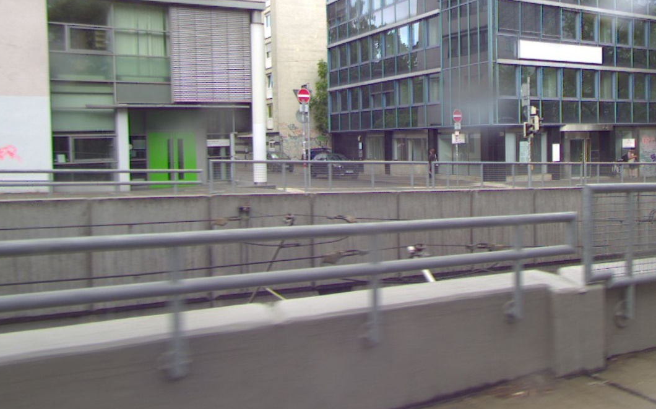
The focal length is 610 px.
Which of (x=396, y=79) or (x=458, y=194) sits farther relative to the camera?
(x=396, y=79)

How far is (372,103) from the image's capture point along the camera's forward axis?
130 feet

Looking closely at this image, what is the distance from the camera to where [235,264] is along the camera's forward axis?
11252 mm

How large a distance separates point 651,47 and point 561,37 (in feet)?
26.7

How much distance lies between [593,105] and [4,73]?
94.1 ft

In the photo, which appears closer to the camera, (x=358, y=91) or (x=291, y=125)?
(x=358, y=91)

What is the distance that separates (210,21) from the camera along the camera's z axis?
2294 cm

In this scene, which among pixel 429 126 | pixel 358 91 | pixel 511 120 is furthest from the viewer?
pixel 358 91

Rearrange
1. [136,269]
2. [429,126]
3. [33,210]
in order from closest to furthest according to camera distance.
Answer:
[33,210]
[136,269]
[429,126]

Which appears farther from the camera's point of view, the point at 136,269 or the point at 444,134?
the point at 444,134

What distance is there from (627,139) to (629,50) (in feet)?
16.5

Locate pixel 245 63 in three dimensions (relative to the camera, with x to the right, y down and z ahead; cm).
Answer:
(-319, -528, 2357)

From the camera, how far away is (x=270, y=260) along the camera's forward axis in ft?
38.2

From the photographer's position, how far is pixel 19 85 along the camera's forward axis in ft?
65.3

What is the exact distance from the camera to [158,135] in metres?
23.9

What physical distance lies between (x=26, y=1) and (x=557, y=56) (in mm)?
24938

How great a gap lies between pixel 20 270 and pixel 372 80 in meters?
31.6

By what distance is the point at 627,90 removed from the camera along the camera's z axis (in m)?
34.7

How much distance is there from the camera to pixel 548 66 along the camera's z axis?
105 ft

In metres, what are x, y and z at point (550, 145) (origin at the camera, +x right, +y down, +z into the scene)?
(12.07, -3.08, 32.21)

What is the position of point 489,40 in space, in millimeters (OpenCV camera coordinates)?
(8119, -7886, 29616)

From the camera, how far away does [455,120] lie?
2891 centimetres

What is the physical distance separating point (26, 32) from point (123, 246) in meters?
12.9
